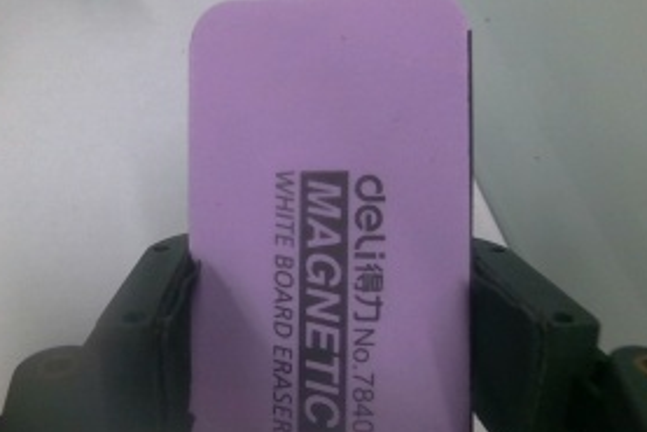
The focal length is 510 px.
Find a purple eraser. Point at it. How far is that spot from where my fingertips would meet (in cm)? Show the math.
Where the fingertips would meet: at (317, 269), depth ≈ 11.2 cm
Purple eraser: at (330, 164), depth ≈ 8.0 cm
Forward = object depth - fingertip depth = 8.0 - 11.2 = -3.2 cm
Right of the fingertips ≈ 0.0 cm
Down from the fingertips ≈ -1.8 cm
Distance = √(forward² + right² + down²) = √((-3.2)² + 0.0² + (-1.8)²) = 3.7 cm
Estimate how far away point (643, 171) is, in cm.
13.3
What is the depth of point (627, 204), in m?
0.137
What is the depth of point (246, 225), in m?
0.081
